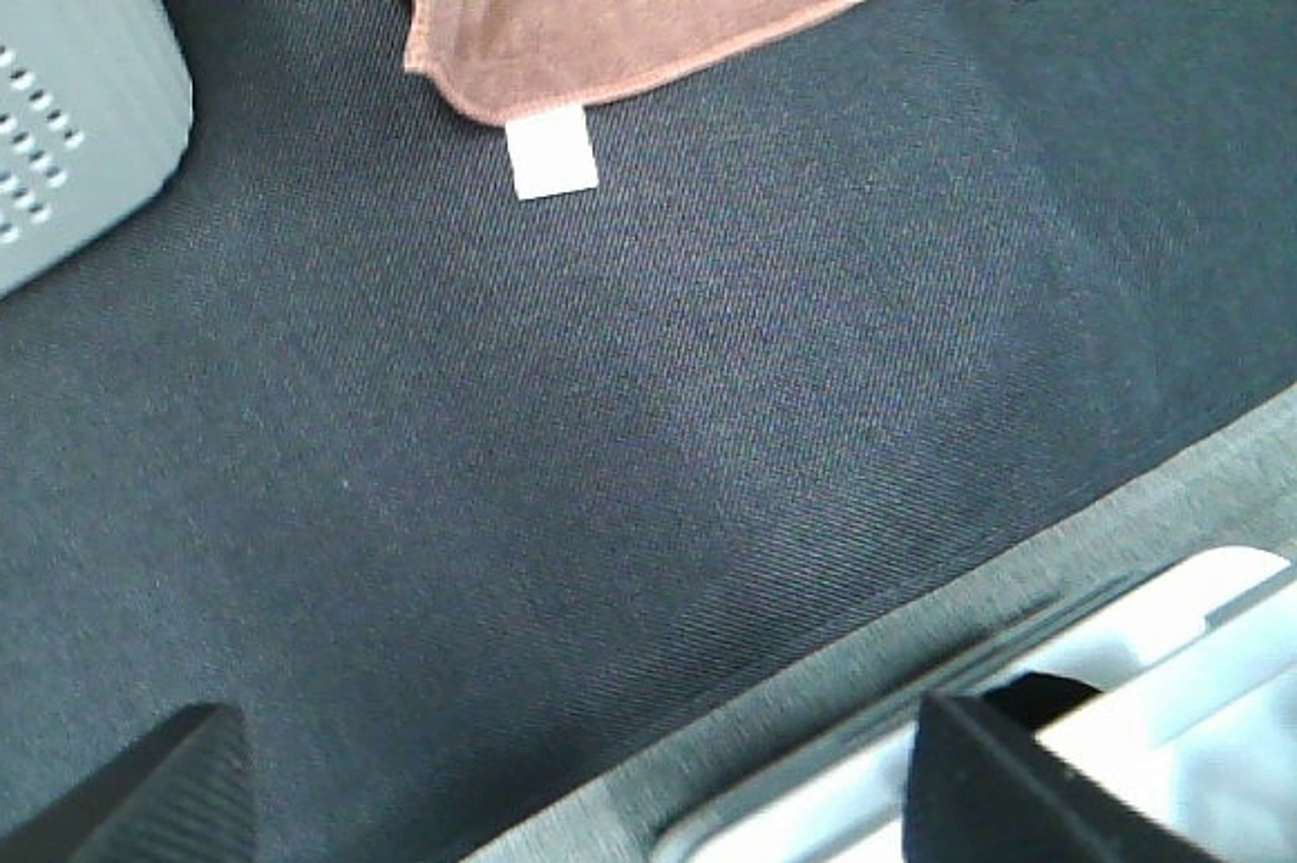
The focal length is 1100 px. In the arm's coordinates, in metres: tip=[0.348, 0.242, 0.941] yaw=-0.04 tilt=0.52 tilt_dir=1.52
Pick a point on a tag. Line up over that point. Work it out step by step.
Tag: pixel (553, 153)
Going straight down, the gripper lands at: (555, 702)
Offset right in the picture ≈ -0.004 m
Offset up in the picture ≈ 0.175 m
Picture right, in the arm's axes = (cos(yaw), sin(yaw)) = (cos(-0.04), sin(-0.04)) = (0.999, -0.040)
Picture up, in the arm's axes = (-sin(yaw), cos(yaw)) = (0.040, 0.999)
Move = offset right × picture right + offset up × picture up = -0.004 × (0.999, -0.040) + 0.175 × (0.040, 0.999) = (0.003, 0.175) m
Target = tip + move = (0.348, 0.242) + (0.003, 0.175) = (0.351, 0.417) m
Length of the move = √(0.003² + 0.175²) = 0.175 m
Lined up before the move (within 0.02 m)? 0.175 ≥ 0.02, so no
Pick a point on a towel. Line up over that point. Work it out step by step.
Towel: pixel (582, 45)
Going straight down, the gripper lands at: (555, 702)
Offset right in the picture ≈ 0.006 m
Offset up in the picture ≈ 0.211 m
Picture right, in the arm's axes = (cos(yaw), sin(yaw)) = (cos(-0.04), sin(-0.04)) = (0.999, -0.040)
Picture up, in the arm's axes = (-sin(yaw), cos(yaw)) = (0.040, 0.999)
Move = offset right × picture right + offset up × picture up = 0.006 × (0.999, -0.040) + 0.211 × (0.040, 0.999) = (0.014, 0.211) m
Target = tip + move = (0.348, 0.242) + (0.014, 0.211) = (0.362, 0.453) m
Length of the move = √(0.014² + 0.211²) = 0.211 m
Lined up before the move (within 0.02 m)? 0.211 ≥ 0.02, so no
